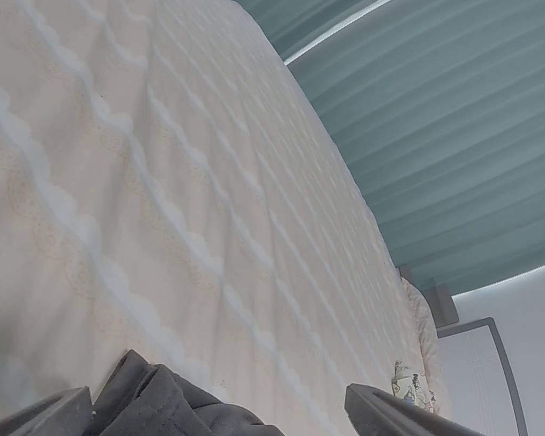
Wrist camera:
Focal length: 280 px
Input: Can you tell me which is farther away, point x=323, y=380 or point x=3, y=368?
Output: point x=323, y=380
Input: Is point x=131, y=249 further away from the camera than point x=5, y=304?
Output: yes
Input: Tell me the distance from the viewpoint to point x=458, y=219. (Unit: centimeters)
Output: 159.3 cm
Input: How far away does point x=443, y=384 sit from the point where this was shot? (Unit: centimeters)
Output: 99.0 cm
Input: Find the distance between point x=195, y=138 and the camera. (Unit: centimeters)
Output: 27.6 cm
